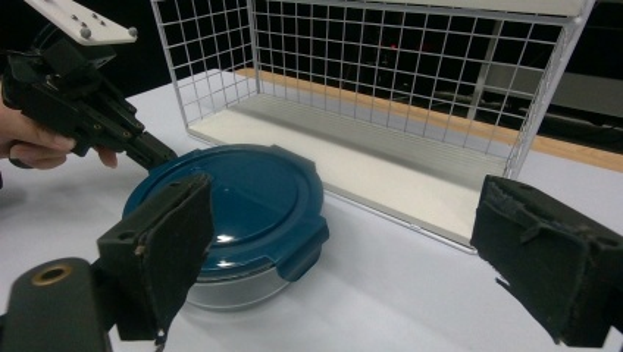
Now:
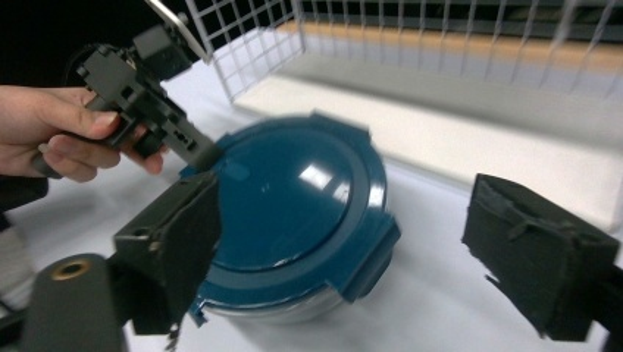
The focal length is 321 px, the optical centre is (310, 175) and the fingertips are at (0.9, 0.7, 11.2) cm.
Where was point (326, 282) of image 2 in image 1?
[267, 256]
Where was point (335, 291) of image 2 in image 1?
[273, 265]
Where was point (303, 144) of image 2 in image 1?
[260, 164]
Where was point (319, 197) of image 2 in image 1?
[269, 201]
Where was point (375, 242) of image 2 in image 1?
[309, 235]
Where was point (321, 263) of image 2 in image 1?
[264, 244]
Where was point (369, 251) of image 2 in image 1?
[303, 241]
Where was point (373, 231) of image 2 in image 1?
[309, 227]
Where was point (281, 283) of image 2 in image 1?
[227, 257]
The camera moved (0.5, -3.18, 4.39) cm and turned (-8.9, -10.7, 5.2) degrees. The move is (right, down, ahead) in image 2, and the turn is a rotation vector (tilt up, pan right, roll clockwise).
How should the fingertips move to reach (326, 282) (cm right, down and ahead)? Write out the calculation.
Same point in image 1: (267, 256)
Lens distortion: small
Corrected for the turn = (267, 256) rotated by (8.9, 10.7, -5.2) degrees = (333, 205)
Shift in y = 205 - 282 = -77 px
Pixels from centre = 205 - 175 = 30 px
Depth = (focal length · move down - pixels from centre · move ahead) / shift = (321 · (-3.18) - 30 · 4.39) / (-77) = (-1020.78 - 131.7) / (-77) = -1152.48 / (-77) = 15.0 cm
Right of the camera = (x - centre x) · depth / focal length = (326 - 310) · 15.0 / 321 = 0.7 cm
Down from the camera = (y - centre y) · depth / focal length = (282 - 175) · 15.0 / 321 = 5.0 cm
From the fingertips = (right, down, depth) - fingertips = (0.7, 5.0, 15.0) - (0.9, 0.7, 11.2) = (-0.2, 4.3, 3.8) cm
Between the fingers? no
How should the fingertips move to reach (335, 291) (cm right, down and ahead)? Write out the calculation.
Same point in image 1: (273, 265)
Lens distortion: small
Corrected for the turn = (273, 265) rotated by (8.9, 10.7, -5.2) degrees = (339, 213)
Shift in y = 213 - 291 = -78 px
Pixels from centre = 213 - 175 = 38 px
Depth = (focal length · move down - pixels from centre · move ahead) / shift = (321 · (-3.18) - 38 · 4.39) / (-78) = (-1020.78 - 166.82) / (-78) = -1187.6 / (-78) = 15.2 cm
Right of the camera = (x - centre x) · depth / focal length = (335 - 310) · 15.2 / 321 = 1.2 cm
Down from the camera = (y - centre y) · depth / focal length = (291 - 175) · 15.2 / 321 = 5.5 cm
From the fingertips = (right, down, depth) - fingertips = (1.2, 5.5, 15.2) - (0.9, 0.7, 11.2) = (0.3, 4.8, 4.0) cm
Between the fingers? no
